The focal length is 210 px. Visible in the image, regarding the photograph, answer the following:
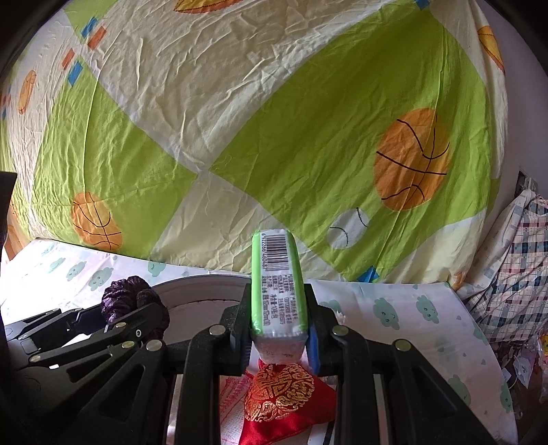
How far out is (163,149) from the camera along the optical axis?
0.23 meters

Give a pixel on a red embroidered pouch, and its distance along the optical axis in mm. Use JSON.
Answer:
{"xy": [284, 404], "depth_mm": 108}

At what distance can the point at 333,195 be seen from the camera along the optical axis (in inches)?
11.21

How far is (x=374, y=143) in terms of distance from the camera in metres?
0.24

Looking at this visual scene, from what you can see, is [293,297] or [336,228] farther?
[336,228]

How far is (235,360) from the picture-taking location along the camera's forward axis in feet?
0.22

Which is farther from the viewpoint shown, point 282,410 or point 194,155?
point 194,155

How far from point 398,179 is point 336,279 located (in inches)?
7.79

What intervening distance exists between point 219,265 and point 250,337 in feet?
0.95

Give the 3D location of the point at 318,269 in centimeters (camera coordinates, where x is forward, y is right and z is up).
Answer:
(34.4, 7.0, -5.7)

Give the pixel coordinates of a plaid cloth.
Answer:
(524,274)

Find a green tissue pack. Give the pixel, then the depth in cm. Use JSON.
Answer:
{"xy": [277, 291], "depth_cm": 9.6}

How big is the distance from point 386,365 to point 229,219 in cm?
28.5

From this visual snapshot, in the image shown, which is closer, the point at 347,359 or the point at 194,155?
the point at 347,359

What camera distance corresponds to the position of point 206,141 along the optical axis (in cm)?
23.2

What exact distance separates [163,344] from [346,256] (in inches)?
12.05

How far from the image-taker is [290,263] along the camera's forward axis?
0.11m

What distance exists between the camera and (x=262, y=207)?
0.993 ft

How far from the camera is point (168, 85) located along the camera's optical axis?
0.19m

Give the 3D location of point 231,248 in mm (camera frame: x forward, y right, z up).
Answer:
(342, -75, -21)
